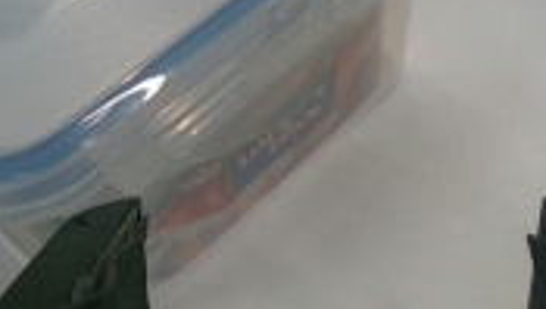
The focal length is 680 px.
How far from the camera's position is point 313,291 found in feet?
0.528

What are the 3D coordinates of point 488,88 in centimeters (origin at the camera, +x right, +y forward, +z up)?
(6.0, 19.0, 1.8)

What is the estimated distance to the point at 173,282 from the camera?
0.167m

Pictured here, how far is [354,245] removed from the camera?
16.7 cm

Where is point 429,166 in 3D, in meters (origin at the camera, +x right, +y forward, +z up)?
(0.041, 0.178, -0.003)

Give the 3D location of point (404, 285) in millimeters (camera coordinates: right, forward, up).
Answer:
(31, 159, -31)

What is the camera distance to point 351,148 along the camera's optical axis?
184mm

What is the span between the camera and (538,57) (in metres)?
0.195

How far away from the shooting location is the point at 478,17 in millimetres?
206

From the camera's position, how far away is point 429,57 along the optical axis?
0.199 metres

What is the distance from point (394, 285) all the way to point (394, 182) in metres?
0.029

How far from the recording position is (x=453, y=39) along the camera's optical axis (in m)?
0.203

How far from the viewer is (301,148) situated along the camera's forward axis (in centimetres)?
18.1

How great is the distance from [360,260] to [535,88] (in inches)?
2.82
